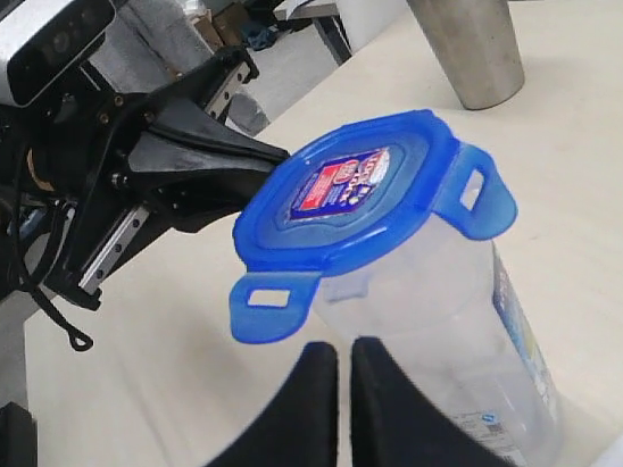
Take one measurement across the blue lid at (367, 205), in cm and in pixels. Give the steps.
Real size ~ 8.8 cm
Edge pixels: (247, 264), (482, 151)
Size in pixels = sqrt((482 - 247)**2 + (264 - 151)**2) = 261 px
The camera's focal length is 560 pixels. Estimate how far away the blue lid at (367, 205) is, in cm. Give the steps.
Distance from the camera = focal length * real size / size in pixels = 560 * 8.8 / 261 = 18.9 cm
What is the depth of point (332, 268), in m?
0.176
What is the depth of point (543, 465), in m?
0.277
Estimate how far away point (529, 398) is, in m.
0.247
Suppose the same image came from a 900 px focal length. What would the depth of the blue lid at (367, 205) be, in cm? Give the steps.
Distance from the camera = focal length * real size / size in pixels = 900 * 8.8 / 261 = 30.3 cm
